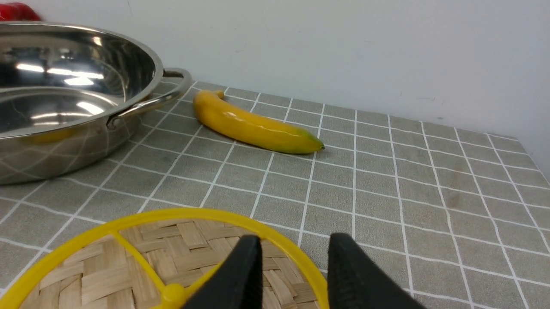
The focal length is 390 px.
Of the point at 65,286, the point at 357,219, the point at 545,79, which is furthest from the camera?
the point at 545,79

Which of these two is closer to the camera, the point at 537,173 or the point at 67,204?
the point at 67,204

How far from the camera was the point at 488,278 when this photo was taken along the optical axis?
286 mm

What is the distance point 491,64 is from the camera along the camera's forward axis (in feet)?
1.487

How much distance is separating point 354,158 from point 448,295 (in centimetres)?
17.2

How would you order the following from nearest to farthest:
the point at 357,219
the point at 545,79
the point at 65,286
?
1. the point at 65,286
2. the point at 357,219
3. the point at 545,79

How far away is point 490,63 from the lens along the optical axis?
453 millimetres

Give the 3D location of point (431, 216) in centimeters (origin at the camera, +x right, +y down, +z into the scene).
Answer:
(13.6, 5.1, 33.9)

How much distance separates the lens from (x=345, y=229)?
0.309 meters

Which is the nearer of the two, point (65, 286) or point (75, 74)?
point (65, 286)

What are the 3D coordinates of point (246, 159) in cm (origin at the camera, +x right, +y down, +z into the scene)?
(-2.8, 0.1, 38.0)

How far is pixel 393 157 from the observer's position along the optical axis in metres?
0.418

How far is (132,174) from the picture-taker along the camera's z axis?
0.339 m

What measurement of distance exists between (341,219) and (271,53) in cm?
25.8

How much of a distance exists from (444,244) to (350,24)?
270mm

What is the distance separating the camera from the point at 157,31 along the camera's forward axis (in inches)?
19.74

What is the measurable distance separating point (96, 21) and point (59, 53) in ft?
0.311

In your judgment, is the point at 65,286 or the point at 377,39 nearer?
the point at 65,286

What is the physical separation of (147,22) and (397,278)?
1.377ft

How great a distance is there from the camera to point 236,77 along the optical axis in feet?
1.707

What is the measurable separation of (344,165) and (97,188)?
0.747ft

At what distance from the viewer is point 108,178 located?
33.1cm

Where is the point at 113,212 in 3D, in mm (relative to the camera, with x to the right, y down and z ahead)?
(-123, 42, 299)
